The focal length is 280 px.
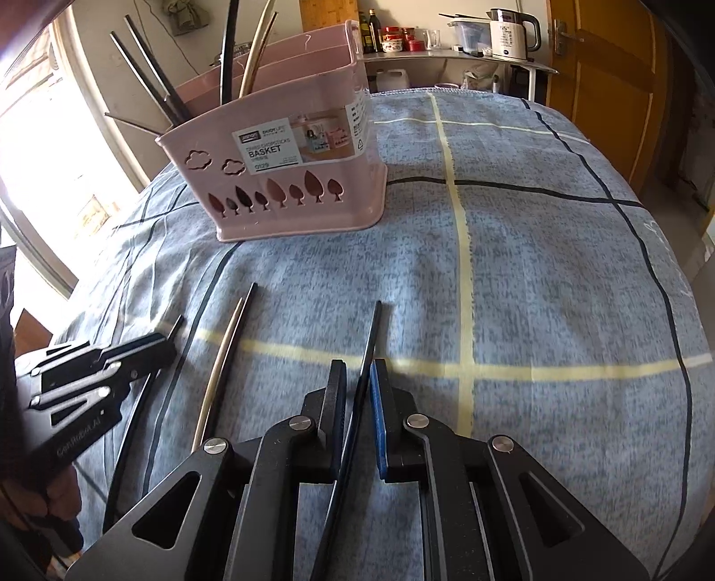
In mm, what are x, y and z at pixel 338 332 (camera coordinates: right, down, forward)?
(-9, 17, 143)

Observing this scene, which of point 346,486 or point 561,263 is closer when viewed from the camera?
point 346,486

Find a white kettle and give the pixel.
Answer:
(510,33)

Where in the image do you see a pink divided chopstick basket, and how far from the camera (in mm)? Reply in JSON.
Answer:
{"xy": [286, 178], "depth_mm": 164}

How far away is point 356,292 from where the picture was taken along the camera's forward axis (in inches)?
6.10

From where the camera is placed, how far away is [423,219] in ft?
0.578

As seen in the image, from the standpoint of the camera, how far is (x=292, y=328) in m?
0.150

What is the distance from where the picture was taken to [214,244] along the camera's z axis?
0.212 m

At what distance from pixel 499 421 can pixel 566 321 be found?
0.066 metres

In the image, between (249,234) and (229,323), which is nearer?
(229,323)

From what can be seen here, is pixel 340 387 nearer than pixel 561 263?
Yes

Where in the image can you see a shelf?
[447,53]

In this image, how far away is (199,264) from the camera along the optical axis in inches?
7.90

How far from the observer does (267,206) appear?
0.185 m

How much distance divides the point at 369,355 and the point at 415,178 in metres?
0.154

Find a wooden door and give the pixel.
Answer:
(599, 67)

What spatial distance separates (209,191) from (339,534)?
0.229m

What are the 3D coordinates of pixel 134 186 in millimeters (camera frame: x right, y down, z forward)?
(-1159, -595, 999)

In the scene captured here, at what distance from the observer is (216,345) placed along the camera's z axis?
0.153 m

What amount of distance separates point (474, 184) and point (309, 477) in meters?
0.219

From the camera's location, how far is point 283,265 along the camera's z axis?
0.179 m
